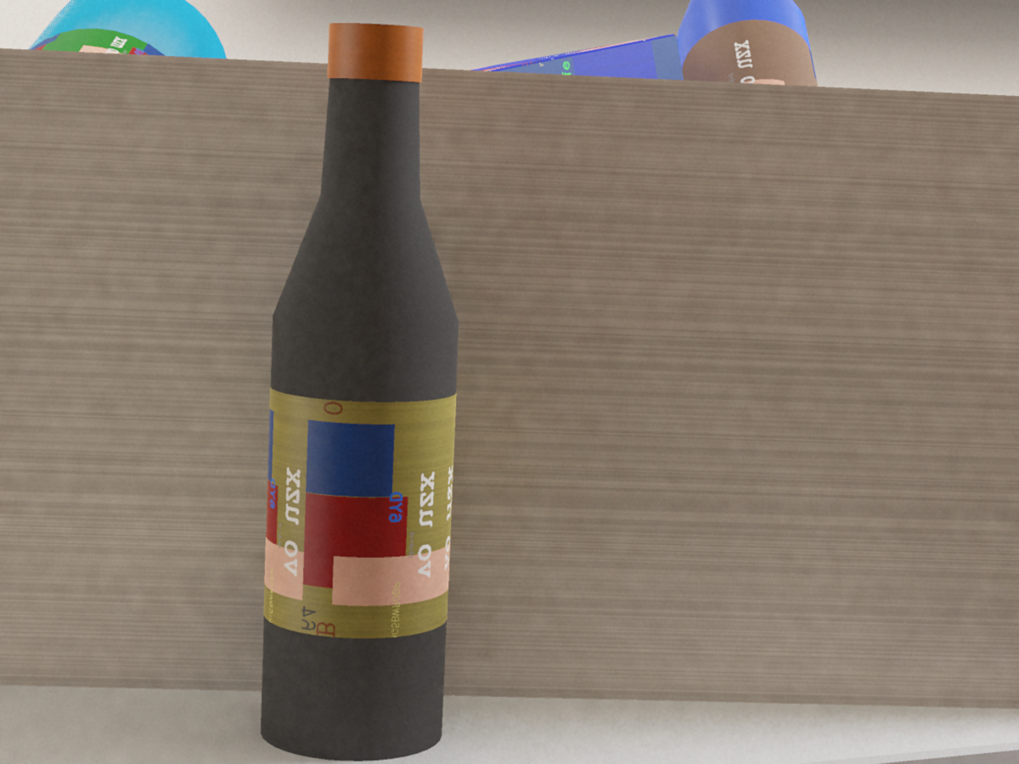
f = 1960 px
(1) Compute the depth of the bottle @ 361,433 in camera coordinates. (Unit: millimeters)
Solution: 606 mm.
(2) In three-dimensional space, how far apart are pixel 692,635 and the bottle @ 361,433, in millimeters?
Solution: 163 mm.
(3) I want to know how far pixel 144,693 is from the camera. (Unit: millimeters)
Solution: 681 mm.
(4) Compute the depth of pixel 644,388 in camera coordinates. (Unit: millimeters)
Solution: 686 mm.
